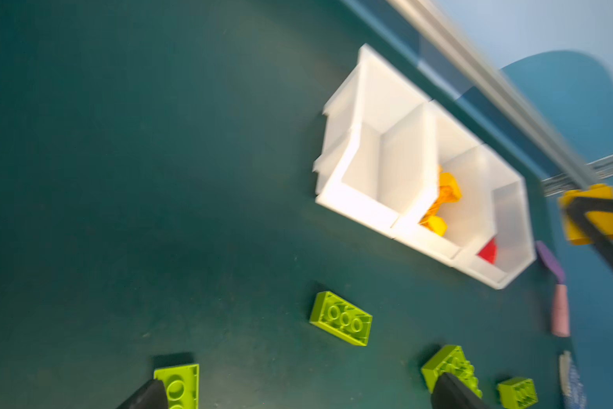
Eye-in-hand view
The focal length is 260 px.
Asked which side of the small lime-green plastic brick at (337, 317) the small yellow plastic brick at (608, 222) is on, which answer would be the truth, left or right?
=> Right.
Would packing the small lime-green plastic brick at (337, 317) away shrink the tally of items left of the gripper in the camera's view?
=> No.
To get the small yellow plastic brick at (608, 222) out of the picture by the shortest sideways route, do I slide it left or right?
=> Right.
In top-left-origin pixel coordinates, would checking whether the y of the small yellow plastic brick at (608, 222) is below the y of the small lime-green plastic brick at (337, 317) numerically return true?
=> Yes.
